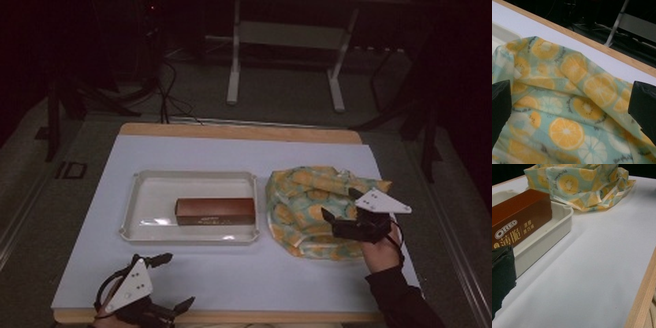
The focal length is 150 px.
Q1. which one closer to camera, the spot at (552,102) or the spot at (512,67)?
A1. Should be the spot at (512,67).

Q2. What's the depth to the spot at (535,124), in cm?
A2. The depth is 21.2cm.

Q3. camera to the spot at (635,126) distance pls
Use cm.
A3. It's 18.9cm away.

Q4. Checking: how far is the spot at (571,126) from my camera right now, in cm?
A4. The spot at (571,126) sits about 22.8cm away.

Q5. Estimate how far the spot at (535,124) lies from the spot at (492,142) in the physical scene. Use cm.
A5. approx 14.8cm

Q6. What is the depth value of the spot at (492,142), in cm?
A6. The depth is 6.8cm.

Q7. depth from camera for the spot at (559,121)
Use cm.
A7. 22.7cm, roughly.

